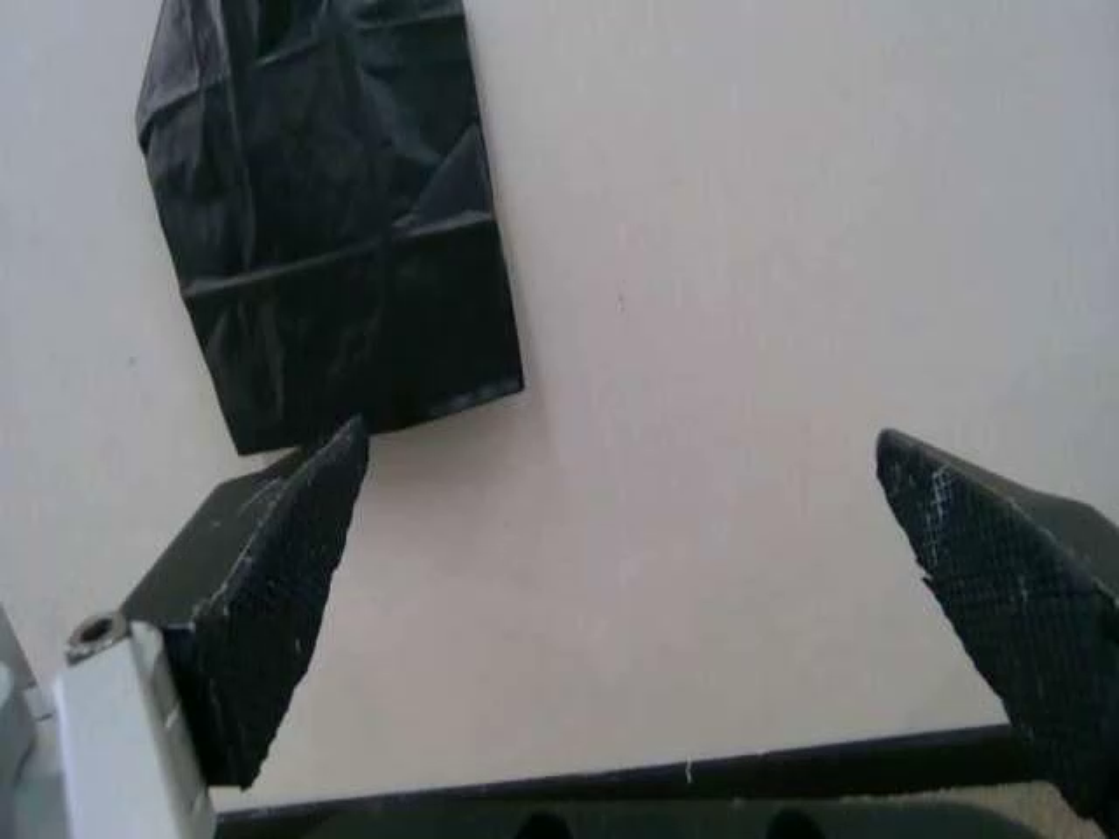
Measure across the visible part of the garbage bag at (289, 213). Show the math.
True size: about 29.8 cm
Endpoints: (165, 234), (489, 180)
Size in the image = sqrt((489 - 165)^2 + (234 - 180)^2) = 328 px
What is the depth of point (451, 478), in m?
0.57
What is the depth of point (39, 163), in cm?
53.1
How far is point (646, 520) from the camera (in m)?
0.56
